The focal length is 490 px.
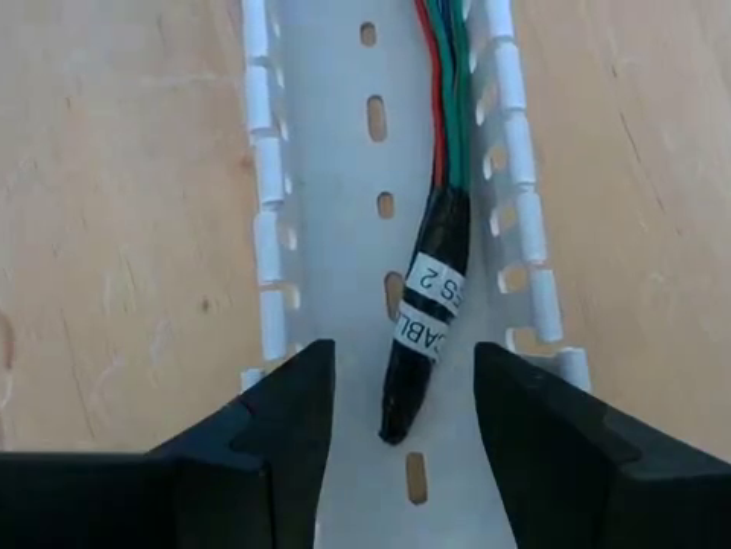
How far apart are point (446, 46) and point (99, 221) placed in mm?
106

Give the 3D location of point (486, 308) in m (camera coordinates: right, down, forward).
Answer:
(0.031, 0.009, 0.126)

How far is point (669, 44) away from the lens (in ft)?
0.460

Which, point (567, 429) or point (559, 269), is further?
point (559, 269)

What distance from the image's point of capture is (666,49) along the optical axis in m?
0.140

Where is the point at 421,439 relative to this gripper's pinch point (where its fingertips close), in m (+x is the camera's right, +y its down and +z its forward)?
(0.005, 0.022, 0.016)

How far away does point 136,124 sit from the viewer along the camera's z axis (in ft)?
0.461

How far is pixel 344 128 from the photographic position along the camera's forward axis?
135mm

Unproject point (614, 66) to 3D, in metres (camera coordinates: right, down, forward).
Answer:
(0.070, -0.059, 0.140)

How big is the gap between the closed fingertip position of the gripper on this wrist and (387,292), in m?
0.025

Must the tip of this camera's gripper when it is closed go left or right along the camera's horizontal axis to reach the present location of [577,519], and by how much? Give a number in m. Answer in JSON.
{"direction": "right", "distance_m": 0.019}

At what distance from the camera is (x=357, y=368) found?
0.415 feet

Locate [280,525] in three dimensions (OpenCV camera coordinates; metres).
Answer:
(-0.011, 0.033, 0.064)

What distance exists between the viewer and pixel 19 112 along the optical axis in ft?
0.463

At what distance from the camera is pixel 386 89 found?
5.33 inches

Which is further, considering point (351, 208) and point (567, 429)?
point (351, 208)

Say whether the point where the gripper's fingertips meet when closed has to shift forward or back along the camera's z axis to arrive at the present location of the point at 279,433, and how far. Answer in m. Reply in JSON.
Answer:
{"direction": "back", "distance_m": 0.045}

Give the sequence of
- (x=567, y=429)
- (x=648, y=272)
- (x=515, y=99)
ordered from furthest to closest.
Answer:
(x=648, y=272) → (x=515, y=99) → (x=567, y=429)

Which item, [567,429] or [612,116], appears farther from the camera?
[612,116]

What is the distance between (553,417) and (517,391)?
0.47 inches

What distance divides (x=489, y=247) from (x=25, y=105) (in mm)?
138

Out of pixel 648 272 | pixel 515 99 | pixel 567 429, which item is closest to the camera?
pixel 567 429

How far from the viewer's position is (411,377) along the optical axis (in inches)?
4.65

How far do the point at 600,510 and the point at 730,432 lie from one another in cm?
9.8

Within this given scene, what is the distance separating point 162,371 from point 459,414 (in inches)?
3.16

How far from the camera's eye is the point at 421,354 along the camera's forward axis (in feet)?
0.386

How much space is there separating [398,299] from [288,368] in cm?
4.7
